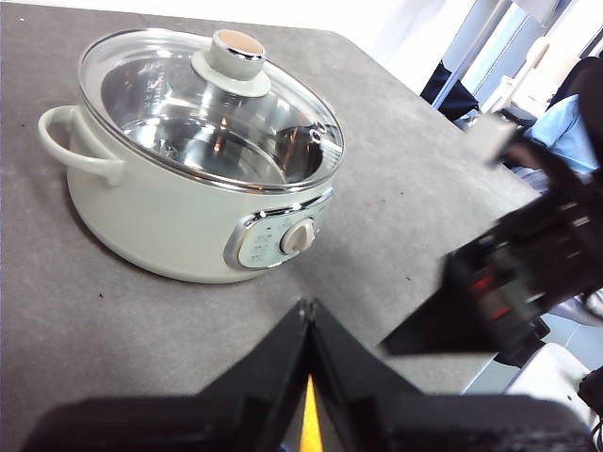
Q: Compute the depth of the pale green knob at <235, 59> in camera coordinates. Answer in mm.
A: It's roughly 346 mm from the lens.
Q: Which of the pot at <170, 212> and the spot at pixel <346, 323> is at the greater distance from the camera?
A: Probably the spot at pixel <346, 323>.
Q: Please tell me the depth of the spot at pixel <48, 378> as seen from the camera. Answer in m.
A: The spot at pixel <48, 378> sits about 0.306 m away.
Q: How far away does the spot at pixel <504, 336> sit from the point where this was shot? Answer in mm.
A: That's 247 mm.
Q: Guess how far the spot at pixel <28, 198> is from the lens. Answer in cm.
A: Roughly 40.4 cm from the viewpoint.
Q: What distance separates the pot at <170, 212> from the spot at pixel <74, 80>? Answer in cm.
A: approx 34.7 cm
